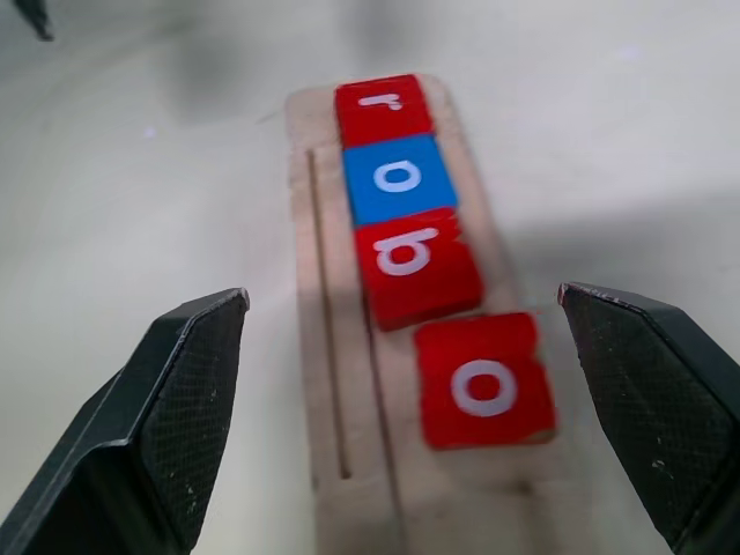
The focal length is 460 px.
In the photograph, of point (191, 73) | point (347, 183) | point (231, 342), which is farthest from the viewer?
point (191, 73)

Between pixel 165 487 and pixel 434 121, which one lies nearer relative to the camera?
pixel 165 487

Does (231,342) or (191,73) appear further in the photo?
(191,73)

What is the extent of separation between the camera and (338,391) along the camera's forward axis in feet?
0.382

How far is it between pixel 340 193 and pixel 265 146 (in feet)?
0.124

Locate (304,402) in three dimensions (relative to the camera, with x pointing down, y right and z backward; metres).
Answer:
(0.032, -0.015, -0.116)

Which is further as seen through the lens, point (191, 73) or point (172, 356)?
point (191, 73)

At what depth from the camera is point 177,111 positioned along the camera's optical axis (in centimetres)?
17.7

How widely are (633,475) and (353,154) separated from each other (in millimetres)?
117

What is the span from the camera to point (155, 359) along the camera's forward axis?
67mm

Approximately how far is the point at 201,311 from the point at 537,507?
0.273ft

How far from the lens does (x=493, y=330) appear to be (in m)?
0.115

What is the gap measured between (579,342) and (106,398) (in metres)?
0.085

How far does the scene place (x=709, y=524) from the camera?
60mm

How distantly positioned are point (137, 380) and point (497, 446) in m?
0.078

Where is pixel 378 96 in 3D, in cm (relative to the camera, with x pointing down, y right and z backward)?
(-6.5, 0.5, -16.4)

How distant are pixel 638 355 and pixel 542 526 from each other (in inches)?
1.92

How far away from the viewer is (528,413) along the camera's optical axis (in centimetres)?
10.4

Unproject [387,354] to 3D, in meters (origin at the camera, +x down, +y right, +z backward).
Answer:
(0.020, 0.006, -0.119)

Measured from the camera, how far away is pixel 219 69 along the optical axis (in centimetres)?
18.6

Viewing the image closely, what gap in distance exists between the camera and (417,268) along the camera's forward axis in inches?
4.98

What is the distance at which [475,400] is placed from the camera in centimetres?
10.6

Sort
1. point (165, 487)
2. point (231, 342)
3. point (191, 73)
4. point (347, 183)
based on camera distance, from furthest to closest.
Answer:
point (191, 73) > point (347, 183) > point (231, 342) > point (165, 487)
